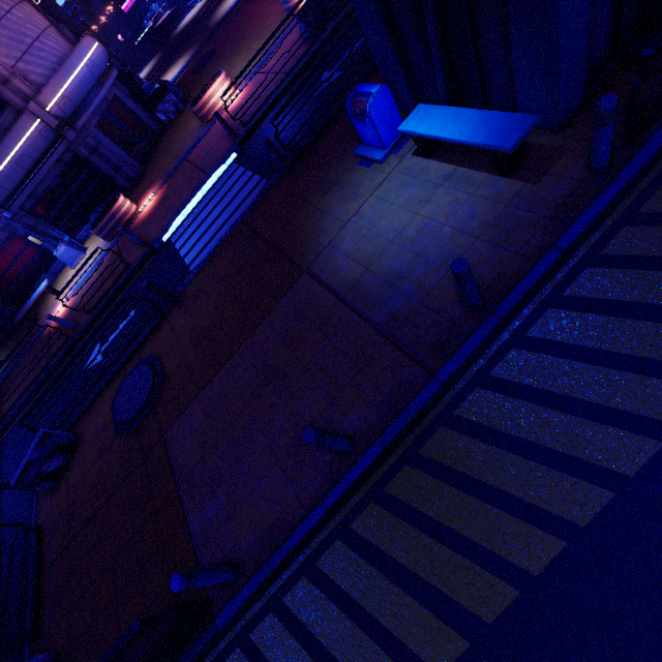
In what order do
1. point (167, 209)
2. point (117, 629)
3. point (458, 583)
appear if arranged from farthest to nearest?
point (167, 209) → point (117, 629) → point (458, 583)

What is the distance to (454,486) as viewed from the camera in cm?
430

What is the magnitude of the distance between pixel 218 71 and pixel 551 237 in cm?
1704

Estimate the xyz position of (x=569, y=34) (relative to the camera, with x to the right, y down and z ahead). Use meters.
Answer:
(3.19, -3.97, 4.43)

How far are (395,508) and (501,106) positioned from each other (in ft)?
23.2

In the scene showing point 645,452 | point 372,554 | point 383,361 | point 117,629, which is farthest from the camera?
point 117,629

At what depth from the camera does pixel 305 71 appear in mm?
12477

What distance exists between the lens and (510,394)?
14.4 ft

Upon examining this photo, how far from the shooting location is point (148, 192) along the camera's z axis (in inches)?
627

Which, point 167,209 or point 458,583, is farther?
point 167,209

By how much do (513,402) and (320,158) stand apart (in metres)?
7.78

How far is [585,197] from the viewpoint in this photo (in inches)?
187

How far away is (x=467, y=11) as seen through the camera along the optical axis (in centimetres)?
502

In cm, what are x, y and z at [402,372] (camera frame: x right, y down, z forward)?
(111, 65, 512)

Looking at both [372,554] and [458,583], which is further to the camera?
[372,554]

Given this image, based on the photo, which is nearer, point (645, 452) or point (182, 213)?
point (645, 452)

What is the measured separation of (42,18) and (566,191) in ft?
74.8

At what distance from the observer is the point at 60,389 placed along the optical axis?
1224 cm

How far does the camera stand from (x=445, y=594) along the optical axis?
12.8ft

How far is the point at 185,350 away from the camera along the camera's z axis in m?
8.58

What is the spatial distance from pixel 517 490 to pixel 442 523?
1012 millimetres

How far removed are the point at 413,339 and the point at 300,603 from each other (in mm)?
4155

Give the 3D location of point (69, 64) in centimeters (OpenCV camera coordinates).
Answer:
(-1139, -1162, 1444)
